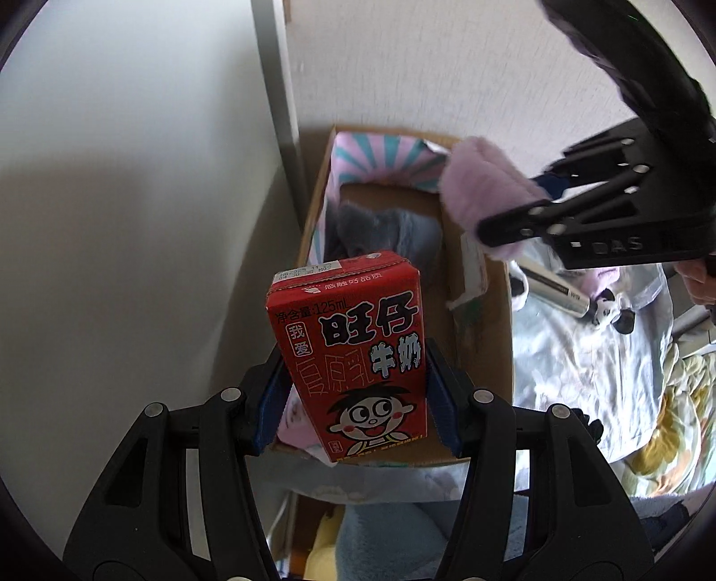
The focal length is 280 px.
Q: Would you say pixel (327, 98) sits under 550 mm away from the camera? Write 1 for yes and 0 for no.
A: 1
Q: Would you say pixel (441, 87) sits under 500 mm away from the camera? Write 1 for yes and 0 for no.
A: 1
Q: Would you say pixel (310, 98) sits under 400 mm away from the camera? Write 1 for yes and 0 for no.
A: 1
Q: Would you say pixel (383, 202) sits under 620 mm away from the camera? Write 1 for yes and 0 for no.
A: 1
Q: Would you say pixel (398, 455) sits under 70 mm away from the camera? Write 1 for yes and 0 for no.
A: 0
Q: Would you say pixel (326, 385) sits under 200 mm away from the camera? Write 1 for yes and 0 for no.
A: 1
